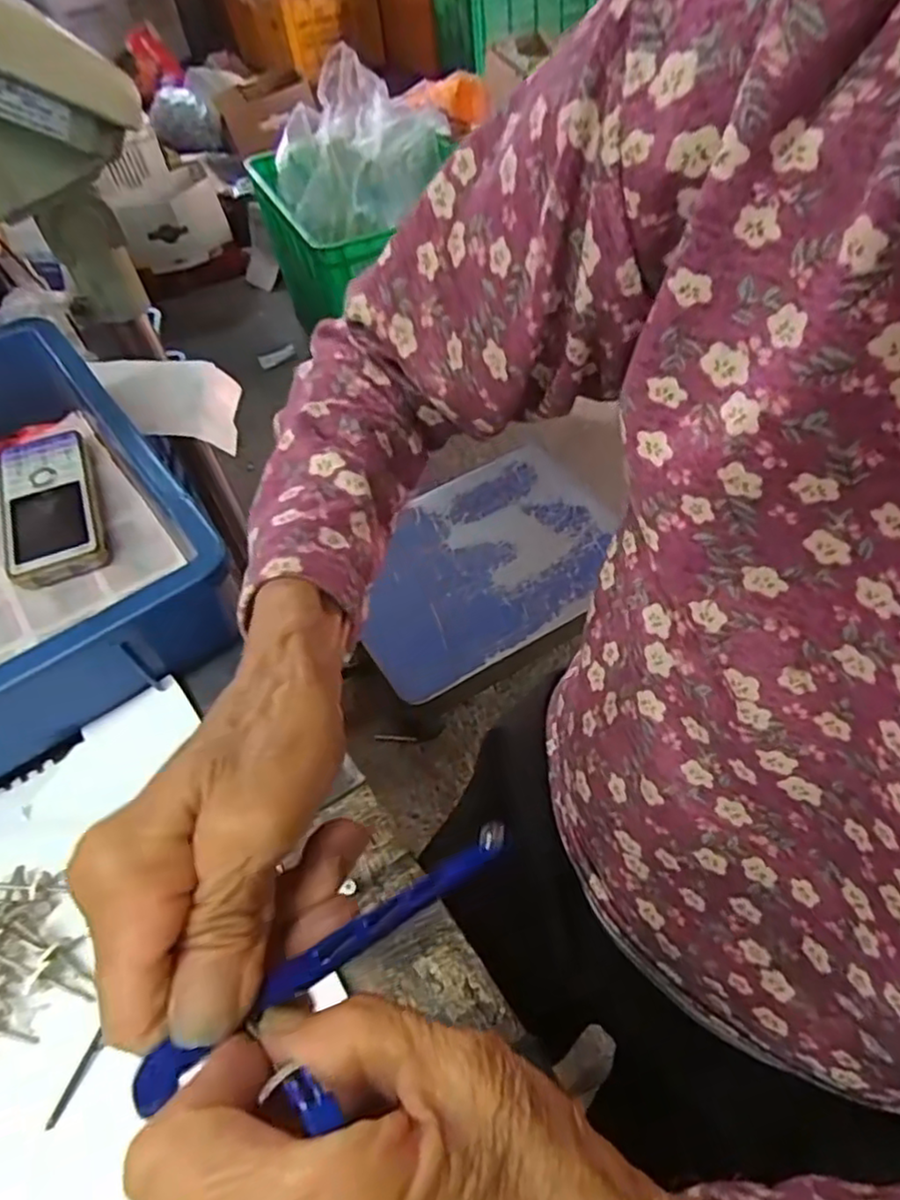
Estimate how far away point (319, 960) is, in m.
0.187
